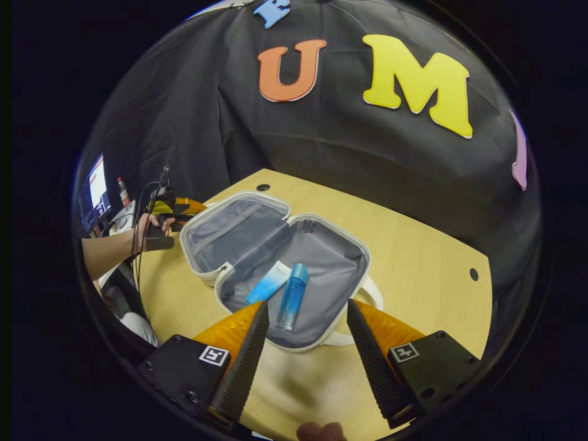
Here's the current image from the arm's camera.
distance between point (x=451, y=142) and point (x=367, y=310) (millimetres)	618
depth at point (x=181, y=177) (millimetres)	859
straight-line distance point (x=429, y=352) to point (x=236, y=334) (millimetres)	105
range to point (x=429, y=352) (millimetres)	56
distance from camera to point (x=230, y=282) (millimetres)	306
